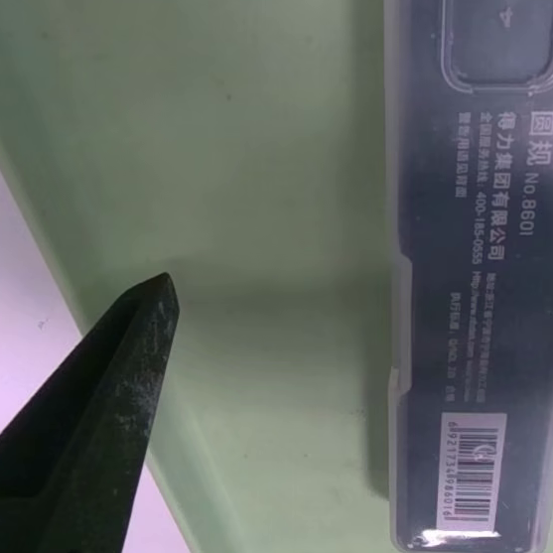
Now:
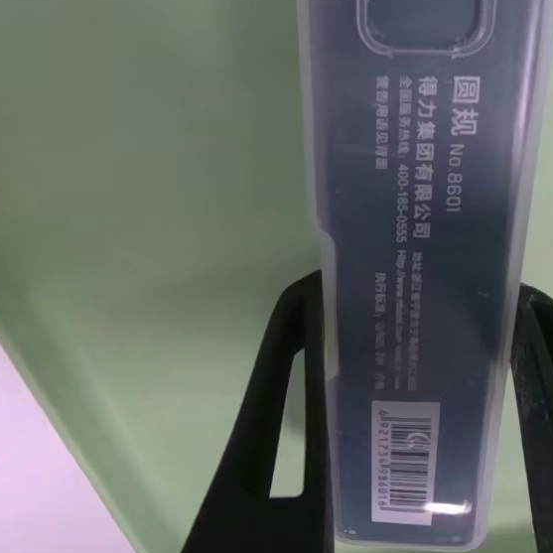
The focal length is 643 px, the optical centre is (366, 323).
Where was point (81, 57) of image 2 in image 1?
[239, 129]
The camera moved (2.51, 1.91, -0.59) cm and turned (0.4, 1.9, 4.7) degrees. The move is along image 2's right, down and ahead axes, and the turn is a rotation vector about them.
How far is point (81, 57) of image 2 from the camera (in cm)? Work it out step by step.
Same point in image 1: (239, 129)
Lens distortion: small
Corrected for the turn = (239, 129) rotated by (-0.4, -1.9, -4.7) degrees = (202, 144)
Shift in x = 202 − 81 = 121 px
Pixels from centre = 202 − 366 = -164 px
Depth = (focal length × move right − pixels from centre × move ahead) / shift = (643 × 2.51 − (-164) × (-0.59)) / 121 = (1613.93 − 96.76) / 121 = 1517.17 / 121 = 12.5 cm
